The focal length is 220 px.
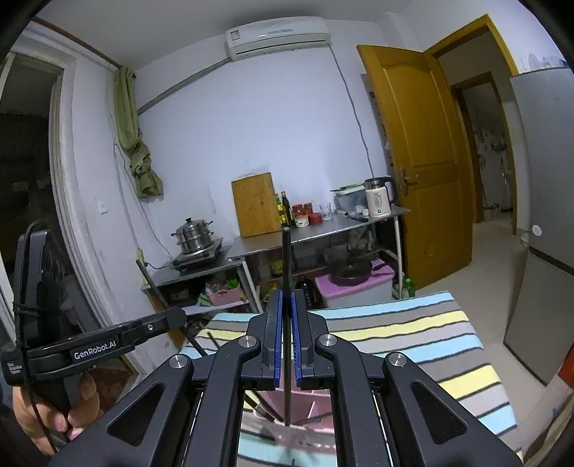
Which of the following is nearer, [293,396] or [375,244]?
[293,396]

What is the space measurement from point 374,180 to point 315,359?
53.89 inches

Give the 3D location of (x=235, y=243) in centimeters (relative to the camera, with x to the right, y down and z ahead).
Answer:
(-36.4, 6.9, 156.5)

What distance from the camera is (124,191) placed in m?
1.279

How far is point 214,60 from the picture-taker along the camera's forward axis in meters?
1.377

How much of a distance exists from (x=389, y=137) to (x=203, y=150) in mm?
1367

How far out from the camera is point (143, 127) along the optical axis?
1456 millimetres

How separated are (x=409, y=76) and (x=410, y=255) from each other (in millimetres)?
1384

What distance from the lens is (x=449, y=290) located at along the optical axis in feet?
4.600

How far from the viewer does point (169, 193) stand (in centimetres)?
160.2

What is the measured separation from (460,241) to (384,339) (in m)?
1.715

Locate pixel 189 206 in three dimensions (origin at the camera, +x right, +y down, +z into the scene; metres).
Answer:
(-0.763, -0.216, 1.642)

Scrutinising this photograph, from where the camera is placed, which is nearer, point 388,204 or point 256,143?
point 388,204

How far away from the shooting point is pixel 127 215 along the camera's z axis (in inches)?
50.12

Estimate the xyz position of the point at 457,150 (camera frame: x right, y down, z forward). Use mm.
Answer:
(1393, -693, 1342)

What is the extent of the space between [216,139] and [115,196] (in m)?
0.868

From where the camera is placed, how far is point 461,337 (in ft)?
1.045

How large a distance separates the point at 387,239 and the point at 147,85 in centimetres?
239.4

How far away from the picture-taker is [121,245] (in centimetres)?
115.1

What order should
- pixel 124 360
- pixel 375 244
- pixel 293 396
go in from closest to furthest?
pixel 293 396 < pixel 124 360 < pixel 375 244

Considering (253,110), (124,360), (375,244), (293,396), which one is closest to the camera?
(293,396)

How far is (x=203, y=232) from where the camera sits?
1.410 metres
